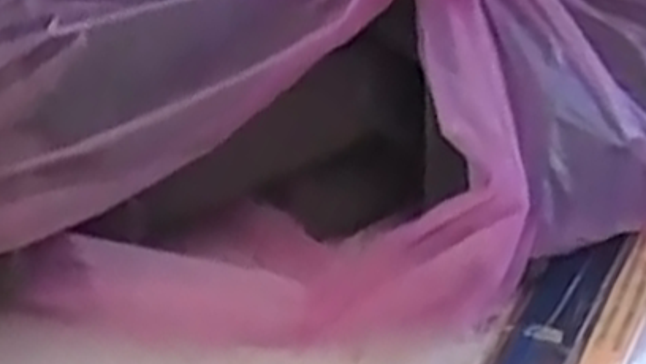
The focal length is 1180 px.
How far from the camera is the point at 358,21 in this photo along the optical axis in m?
0.70

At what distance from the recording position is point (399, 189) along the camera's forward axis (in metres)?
0.75

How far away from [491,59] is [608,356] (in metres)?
0.18

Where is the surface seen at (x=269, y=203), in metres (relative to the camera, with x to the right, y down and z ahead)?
(-0.034, 0.014, 0.790)

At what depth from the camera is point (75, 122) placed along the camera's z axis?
720 millimetres

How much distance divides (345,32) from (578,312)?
214 millimetres

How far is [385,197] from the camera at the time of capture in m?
0.76

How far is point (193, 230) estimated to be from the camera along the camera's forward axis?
0.82 m

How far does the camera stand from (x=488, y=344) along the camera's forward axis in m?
0.68

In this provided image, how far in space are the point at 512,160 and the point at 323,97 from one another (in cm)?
14.3

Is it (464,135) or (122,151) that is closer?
(464,135)

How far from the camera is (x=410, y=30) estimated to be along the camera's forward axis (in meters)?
0.70

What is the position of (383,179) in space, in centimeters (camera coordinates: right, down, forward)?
(3.9, -0.2, 74.9)

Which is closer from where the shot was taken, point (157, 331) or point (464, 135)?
point (464, 135)

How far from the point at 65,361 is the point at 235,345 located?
0.340 ft

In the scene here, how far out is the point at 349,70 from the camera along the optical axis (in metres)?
0.73

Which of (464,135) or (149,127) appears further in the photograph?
(149,127)

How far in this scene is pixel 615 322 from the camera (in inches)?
26.83

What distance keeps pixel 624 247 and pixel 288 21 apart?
0.25 meters

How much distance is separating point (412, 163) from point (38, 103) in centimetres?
22.4

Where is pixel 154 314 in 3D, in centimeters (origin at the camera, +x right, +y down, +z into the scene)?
(-9.9, 7.8, 71.8)
